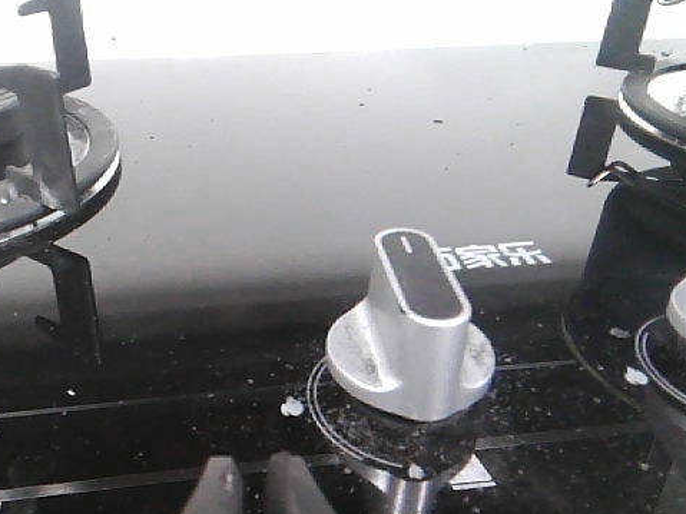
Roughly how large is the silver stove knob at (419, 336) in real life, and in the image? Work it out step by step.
True size ≈ 3.6 cm
Opposite edges: (383, 410), (450, 274)
Apparent size = √((450 - 383)² + (410 - 274)²) = 152 px
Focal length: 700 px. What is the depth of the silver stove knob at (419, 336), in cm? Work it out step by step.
Distance from the camera = focal length · true size / apparent size = 700 · 3.6 / 152 = 16.6 cm
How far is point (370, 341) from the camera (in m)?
0.179
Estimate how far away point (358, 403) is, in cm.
18.3
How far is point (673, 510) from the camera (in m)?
0.167
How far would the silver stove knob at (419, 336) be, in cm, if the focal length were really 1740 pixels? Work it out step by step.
Distance from the camera = focal length · true size / apparent size = 1740 · 3.6 / 152 = 41.2 cm
